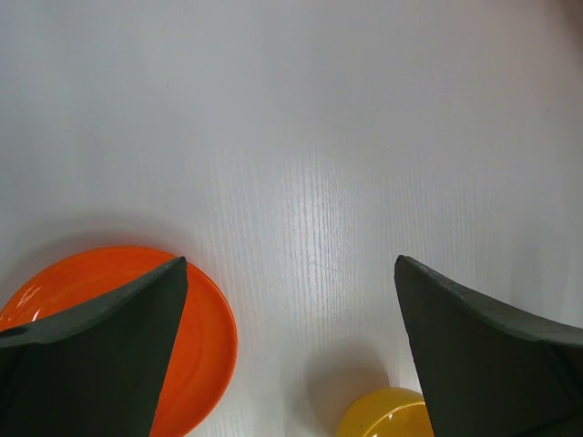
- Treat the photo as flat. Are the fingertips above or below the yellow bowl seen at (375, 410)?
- Above
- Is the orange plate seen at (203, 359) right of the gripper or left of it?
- Left
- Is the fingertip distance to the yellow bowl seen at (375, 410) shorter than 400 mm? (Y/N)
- Y
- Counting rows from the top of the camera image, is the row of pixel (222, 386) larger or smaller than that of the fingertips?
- Larger
